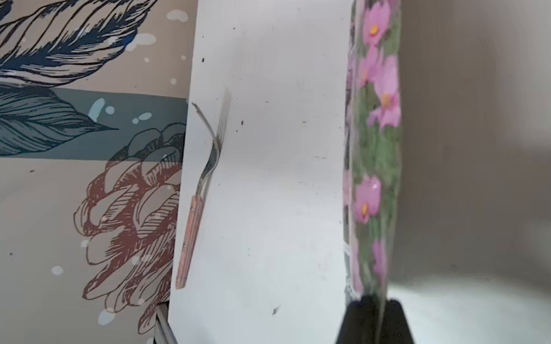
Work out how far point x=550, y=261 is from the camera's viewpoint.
0.097 m.
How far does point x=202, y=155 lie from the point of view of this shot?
0.454 m.
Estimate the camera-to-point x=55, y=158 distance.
0.562 m.
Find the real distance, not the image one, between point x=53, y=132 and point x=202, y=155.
0.220 m.
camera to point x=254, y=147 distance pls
0.311 m.
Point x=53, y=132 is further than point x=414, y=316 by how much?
0.409 m.
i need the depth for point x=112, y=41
0.565 m.
